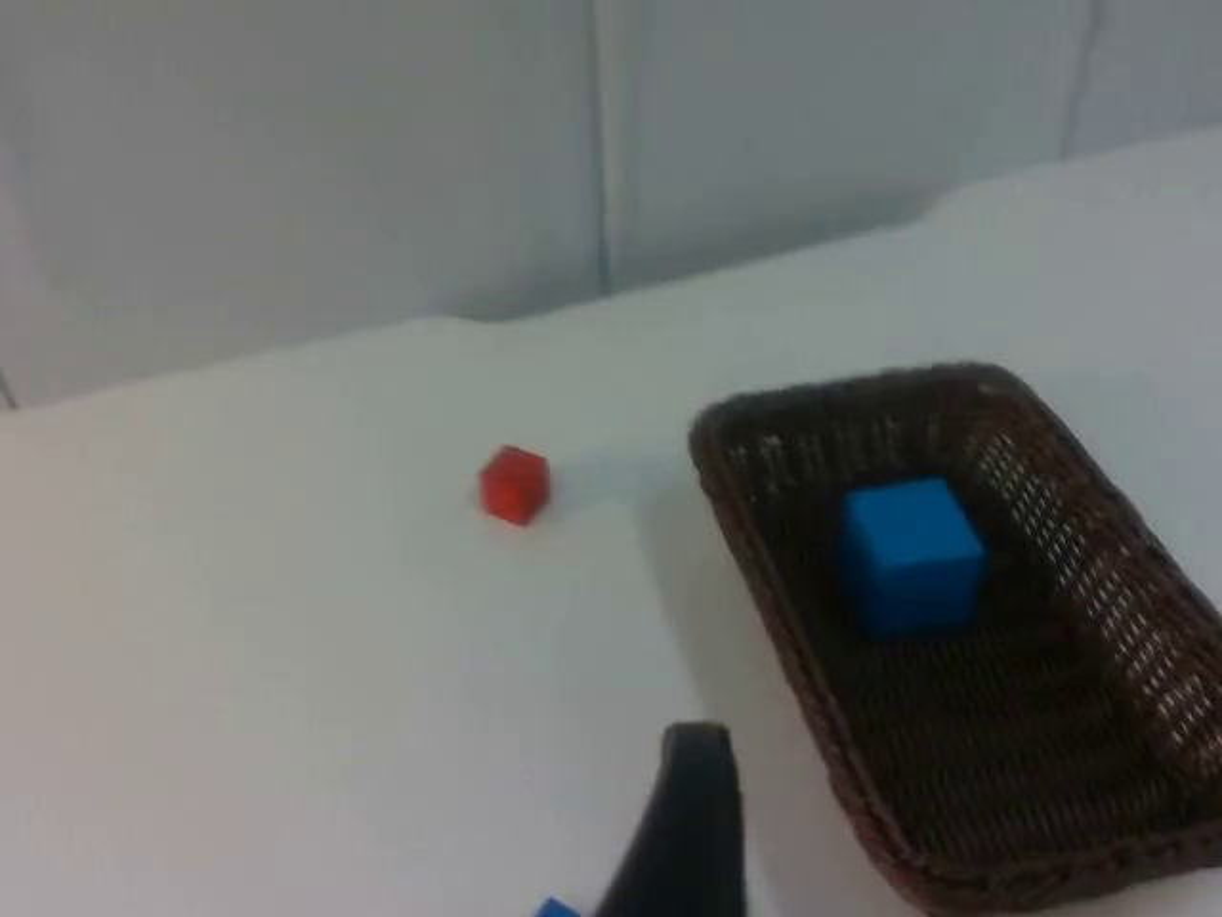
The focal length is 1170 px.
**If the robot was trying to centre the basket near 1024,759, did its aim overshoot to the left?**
Yes.

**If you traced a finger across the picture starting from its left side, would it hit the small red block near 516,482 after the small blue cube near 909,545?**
No.

